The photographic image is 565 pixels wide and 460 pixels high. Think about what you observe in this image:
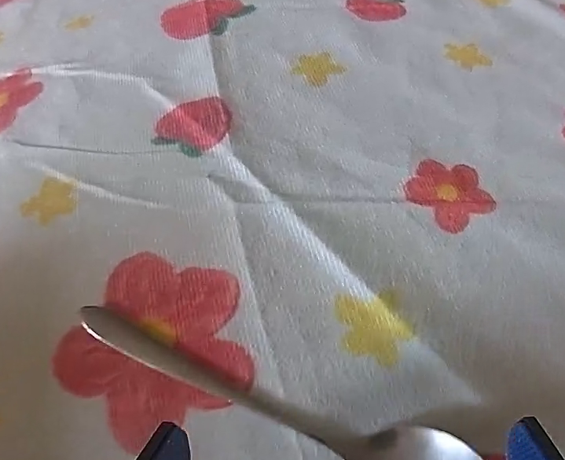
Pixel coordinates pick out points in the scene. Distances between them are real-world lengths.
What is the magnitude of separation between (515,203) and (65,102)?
0.218 metres

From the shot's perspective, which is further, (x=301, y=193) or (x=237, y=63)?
(x=237, y=63)

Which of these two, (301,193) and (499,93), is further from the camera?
(499,93)

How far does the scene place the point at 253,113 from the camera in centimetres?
21.0

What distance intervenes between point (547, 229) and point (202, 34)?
20.0 cm

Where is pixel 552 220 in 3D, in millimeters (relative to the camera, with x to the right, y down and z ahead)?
(108, -7, 174)

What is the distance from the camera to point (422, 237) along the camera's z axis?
17.1 cm

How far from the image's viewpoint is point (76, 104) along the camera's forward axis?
0.225 metres

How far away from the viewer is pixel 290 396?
0.141m

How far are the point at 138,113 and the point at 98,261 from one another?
0.079m

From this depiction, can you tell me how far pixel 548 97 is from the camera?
217mm

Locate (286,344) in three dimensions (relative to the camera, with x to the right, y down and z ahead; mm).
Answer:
(1, 36, 151)

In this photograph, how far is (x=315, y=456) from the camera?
0.130m

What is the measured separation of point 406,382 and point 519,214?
3.35 inches

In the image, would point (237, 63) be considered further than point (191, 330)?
Yes

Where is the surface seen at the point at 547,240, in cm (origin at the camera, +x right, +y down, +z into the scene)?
(10.2, 0.2, 16.8)

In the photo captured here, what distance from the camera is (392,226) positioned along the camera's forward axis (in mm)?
174

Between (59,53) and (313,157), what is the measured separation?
7.01 inches

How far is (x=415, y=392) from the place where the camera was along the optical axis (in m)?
0.139

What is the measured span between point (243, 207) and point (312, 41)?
11.3cm

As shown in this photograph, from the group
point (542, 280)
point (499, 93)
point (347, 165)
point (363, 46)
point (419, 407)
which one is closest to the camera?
point (419, 407)

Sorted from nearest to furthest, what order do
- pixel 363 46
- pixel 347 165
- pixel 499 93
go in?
pixel 347 165
pixel 499 93
pixel 363 46

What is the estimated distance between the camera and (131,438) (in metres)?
0.135
